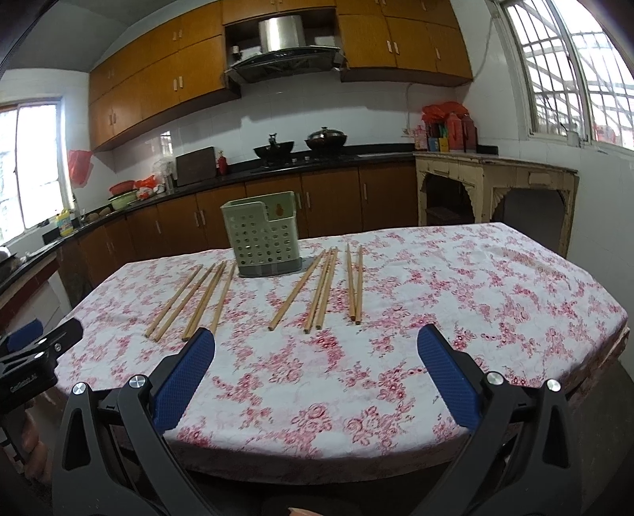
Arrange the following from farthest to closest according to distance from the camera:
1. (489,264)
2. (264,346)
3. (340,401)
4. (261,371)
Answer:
(489,264) → (264,346) → (261,371) → (340,401)

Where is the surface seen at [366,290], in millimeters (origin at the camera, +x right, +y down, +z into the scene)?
(80, 52, 384)

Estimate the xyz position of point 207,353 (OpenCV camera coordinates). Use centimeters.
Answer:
(-5.3, 4.6, 10.4)

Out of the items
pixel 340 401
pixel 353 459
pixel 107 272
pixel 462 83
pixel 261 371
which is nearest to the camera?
pixel 353 459

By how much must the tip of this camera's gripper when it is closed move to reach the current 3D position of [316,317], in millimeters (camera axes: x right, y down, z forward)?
(-1, 47, 208)

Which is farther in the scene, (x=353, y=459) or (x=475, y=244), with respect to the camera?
(x=475, y=244)

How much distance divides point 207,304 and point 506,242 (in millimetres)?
684

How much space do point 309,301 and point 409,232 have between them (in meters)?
0.365

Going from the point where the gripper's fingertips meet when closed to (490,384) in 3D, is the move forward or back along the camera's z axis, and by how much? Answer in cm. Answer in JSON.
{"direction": "back", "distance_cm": 7.0}

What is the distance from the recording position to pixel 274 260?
0.462 m

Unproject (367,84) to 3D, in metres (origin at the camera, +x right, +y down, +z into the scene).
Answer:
(0.452, -1.549, 1.754)

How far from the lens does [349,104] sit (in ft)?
6.021

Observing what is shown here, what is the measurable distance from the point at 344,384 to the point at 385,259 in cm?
30.1

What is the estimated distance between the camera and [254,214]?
0.419 metres

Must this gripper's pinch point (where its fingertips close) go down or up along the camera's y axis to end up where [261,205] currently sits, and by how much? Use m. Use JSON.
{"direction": "up", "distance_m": 0.127}

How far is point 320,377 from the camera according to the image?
23.9 cm

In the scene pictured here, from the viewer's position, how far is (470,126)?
1.553m

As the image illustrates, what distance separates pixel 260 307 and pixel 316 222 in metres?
1.348

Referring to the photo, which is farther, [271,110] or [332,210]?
[271,110]

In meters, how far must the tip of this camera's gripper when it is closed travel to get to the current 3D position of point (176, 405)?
0.084

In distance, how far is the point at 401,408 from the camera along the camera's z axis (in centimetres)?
18.9

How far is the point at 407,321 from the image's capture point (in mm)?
300

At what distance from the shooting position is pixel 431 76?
1495mm

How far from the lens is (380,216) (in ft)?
5.478

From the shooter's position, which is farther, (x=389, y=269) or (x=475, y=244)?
(x=475, y=244)

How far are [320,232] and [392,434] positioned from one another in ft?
5.199

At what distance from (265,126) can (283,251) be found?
6.183 feet
